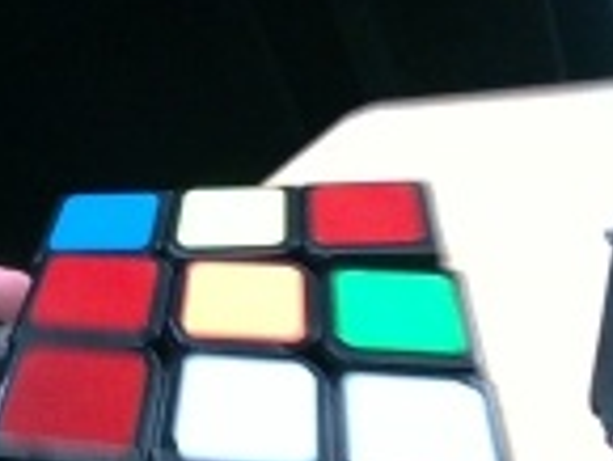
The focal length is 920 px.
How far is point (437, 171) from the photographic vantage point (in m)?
0.573

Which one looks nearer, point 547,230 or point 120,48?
point 547,230

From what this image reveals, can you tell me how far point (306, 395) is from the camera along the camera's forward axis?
0.330 feet

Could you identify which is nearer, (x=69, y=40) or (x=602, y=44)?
(x=69, y=40)

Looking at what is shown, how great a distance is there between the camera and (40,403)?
9.7 cm

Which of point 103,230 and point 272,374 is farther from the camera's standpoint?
point 103,230

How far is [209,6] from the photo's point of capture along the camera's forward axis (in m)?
1.403

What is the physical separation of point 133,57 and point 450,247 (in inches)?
36.71

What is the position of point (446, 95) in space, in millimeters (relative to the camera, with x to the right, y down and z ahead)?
(225, -226, 1570)

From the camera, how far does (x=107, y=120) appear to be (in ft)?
4.238

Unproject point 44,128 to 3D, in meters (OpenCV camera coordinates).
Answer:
(-0.361, -0.139, 1.225)

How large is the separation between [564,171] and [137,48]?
0.929 m

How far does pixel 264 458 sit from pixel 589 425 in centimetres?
27.0

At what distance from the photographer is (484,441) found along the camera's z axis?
10.0 centimetres

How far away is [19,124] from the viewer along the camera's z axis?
3.931 ft

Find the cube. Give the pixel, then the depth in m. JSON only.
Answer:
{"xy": [247, 412], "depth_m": 0.098}

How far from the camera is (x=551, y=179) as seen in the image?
0.507m

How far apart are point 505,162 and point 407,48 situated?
1.039 meters
